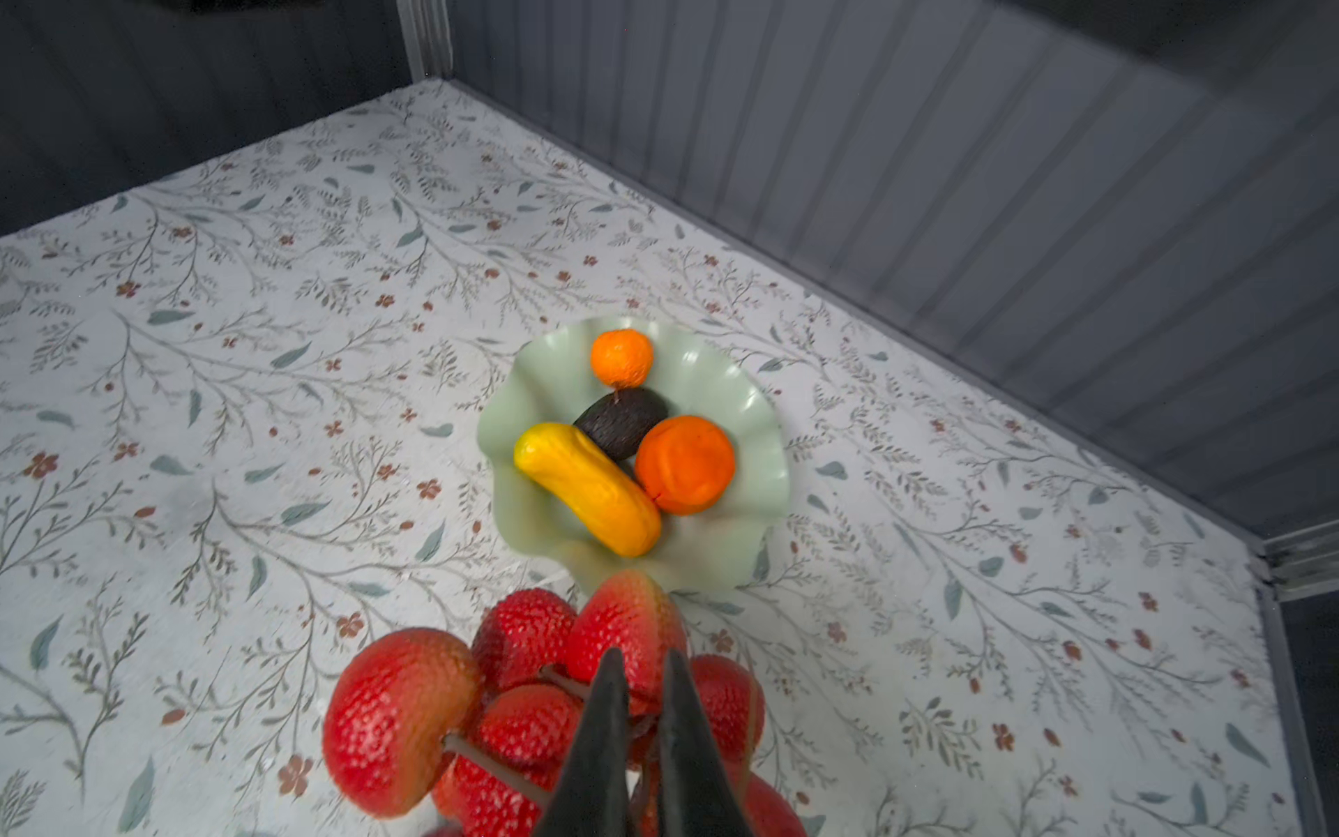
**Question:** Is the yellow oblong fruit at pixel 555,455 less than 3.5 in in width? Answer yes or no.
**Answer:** yes

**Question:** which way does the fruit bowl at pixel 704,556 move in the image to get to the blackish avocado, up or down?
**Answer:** up

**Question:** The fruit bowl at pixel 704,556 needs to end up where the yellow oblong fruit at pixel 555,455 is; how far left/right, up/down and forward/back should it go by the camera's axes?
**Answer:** left 4 in; up 3 in; back 1 in

